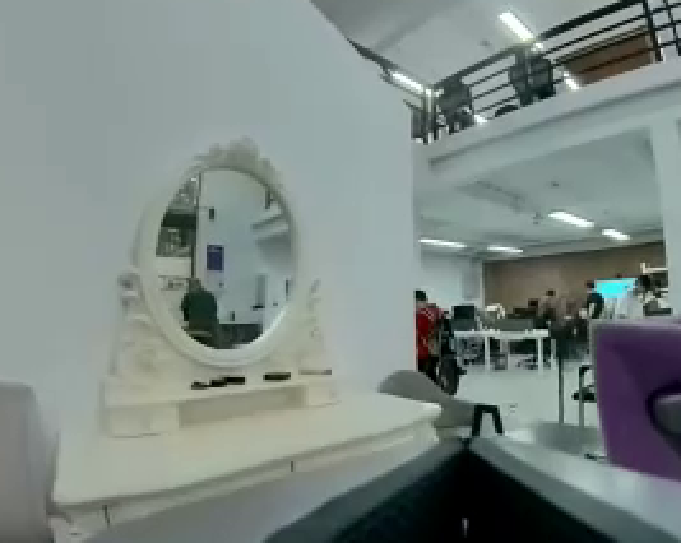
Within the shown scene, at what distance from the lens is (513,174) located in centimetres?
373.7

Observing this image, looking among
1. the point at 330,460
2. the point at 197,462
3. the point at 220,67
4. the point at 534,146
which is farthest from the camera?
the point at 534,146

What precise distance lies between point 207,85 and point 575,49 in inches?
130.21

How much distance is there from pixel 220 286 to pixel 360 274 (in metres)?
0.527

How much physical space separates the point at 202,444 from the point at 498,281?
575.0 cm

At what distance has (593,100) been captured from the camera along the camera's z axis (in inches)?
90.36

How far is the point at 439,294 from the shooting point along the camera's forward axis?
562.8 centimetres

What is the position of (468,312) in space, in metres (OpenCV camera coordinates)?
(1.894, 0.642, 5.554)

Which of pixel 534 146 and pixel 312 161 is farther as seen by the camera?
pixel 534 146

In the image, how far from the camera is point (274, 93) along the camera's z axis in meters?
1.325

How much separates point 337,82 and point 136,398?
1.317 metres

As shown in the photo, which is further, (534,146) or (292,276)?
(534,146)

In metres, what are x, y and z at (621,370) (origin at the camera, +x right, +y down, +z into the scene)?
(0.163, 0.064, 0.185)

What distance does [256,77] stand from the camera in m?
1.287

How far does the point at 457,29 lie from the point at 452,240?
303.4 cm

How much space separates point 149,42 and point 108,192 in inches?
19.12

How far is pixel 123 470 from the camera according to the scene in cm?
71.1

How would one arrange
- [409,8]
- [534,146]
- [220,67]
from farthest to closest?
[409,8], [534,146], [220,67]

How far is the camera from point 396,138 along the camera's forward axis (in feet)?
5.535

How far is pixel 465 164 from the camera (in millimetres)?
3571

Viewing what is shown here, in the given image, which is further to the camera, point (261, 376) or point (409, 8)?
point (409, 8)

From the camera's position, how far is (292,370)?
1280mm

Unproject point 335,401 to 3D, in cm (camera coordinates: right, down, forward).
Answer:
(-2.7, 42.0, 124.0)
